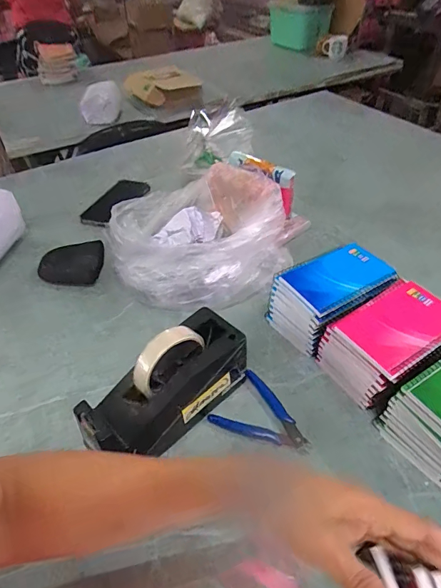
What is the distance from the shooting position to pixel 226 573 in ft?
1.248

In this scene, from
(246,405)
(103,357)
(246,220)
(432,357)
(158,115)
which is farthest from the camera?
(158,115)

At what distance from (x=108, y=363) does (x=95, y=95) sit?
1687 mm

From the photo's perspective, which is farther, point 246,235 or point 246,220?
point 246,220

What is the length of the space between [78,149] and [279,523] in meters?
1.665

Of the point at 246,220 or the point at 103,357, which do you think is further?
the point at 246,220

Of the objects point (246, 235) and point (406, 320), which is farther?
point (246, 235)

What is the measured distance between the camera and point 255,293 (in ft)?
2.130

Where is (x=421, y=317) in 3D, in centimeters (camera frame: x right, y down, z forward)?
(23.4, 2.8, 47.1)

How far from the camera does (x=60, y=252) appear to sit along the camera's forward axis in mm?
756

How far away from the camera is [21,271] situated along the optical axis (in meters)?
0.765

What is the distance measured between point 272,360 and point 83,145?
1.300m

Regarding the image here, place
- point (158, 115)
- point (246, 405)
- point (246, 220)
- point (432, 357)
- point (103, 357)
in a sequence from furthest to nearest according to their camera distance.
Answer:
point (158, 115) → point (246, 220) → point (103, 357) → point (246, 405) → point (432, 357)

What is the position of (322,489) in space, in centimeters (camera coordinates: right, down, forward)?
(7.1, 13.6, 28.1)

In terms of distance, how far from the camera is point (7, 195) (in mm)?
747

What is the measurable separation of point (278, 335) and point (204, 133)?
0.641 meters

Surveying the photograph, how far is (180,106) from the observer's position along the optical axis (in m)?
1.970

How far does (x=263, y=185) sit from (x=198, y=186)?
0.491 ft

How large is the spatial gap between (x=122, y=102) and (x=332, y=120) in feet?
3.568

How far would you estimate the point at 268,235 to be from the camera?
25.52 inches

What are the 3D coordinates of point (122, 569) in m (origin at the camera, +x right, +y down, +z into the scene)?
(-0.095, 0.267, 0.390)

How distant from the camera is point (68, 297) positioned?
2.289 ft

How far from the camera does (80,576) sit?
0.388m
